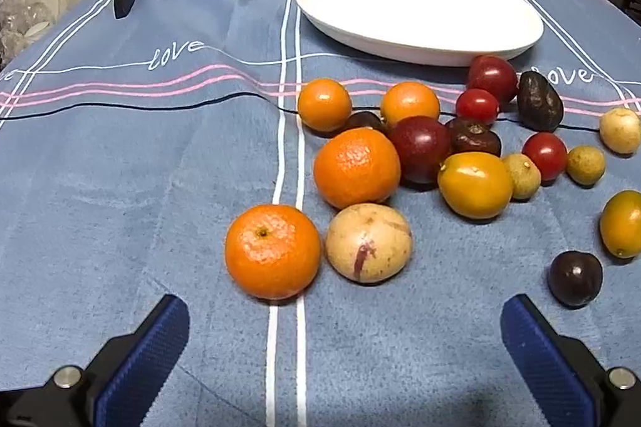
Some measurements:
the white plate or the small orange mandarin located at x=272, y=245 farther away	The white plate.
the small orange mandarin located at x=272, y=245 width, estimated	43 millimeters.
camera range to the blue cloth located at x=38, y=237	189 millimeters.
